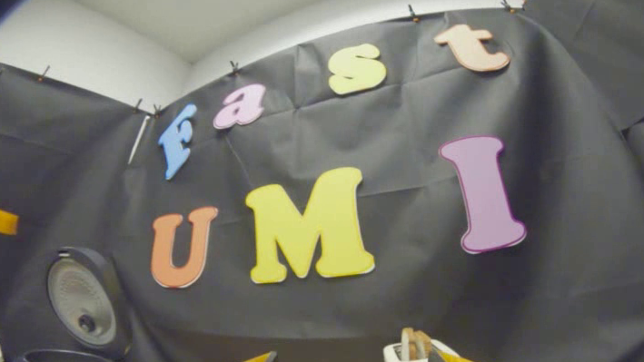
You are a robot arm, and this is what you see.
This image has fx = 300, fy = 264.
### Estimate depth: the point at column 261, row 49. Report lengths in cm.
205.4

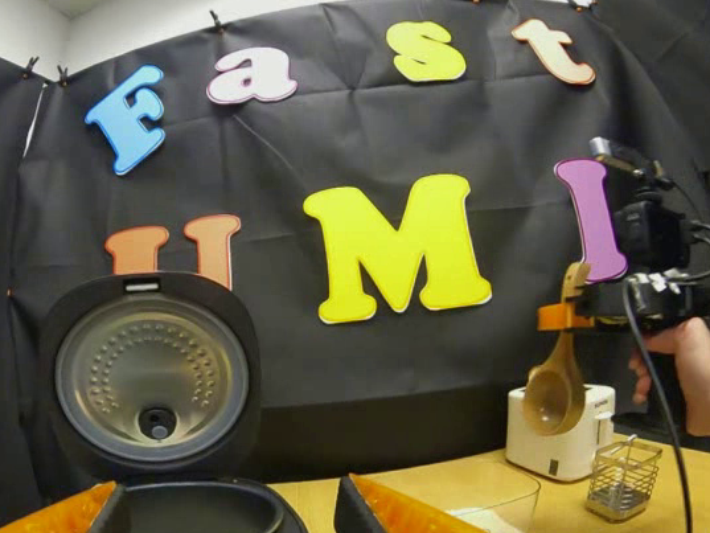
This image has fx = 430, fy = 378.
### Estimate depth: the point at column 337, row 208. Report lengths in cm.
79.6

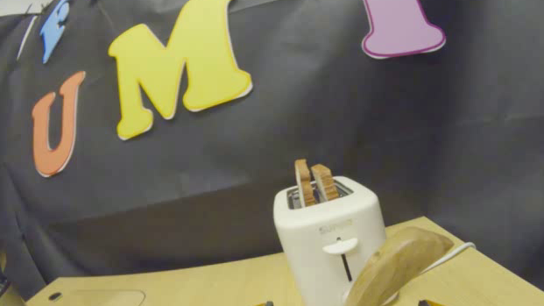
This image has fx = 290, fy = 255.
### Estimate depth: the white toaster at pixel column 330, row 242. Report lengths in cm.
28.6

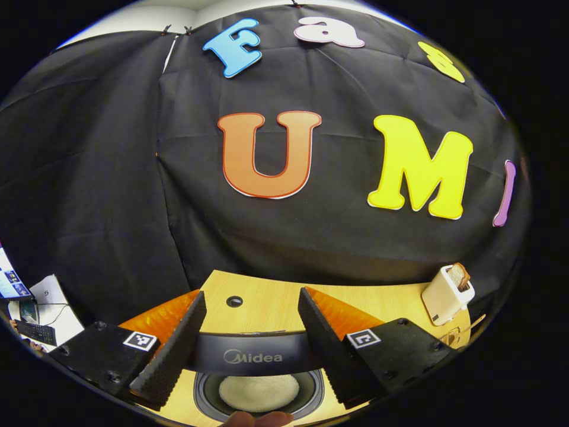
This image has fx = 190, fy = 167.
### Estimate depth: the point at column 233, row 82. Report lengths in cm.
44.2

